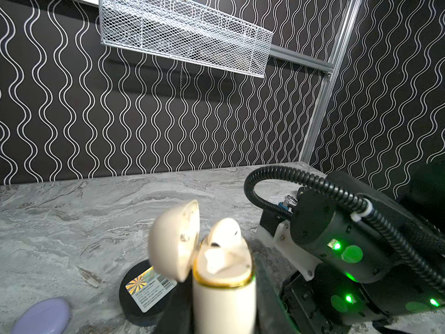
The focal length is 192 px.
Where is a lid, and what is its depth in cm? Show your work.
Pixel: (175, 240)
Endpoints: (149, 230), (195, 243)
Apparent size = √((195 - 149)² + (243 - 230)²) = 48 px
Physical size ≈ 1.9 cm
Distance = focal length · physical size / apparent size = 192 · 1.9 / 48 = 7.6 cm
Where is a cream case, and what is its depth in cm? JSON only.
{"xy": [224, 303], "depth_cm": 5.9}
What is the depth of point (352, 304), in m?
0.170
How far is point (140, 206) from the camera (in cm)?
44.6
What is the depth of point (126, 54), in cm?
48.5
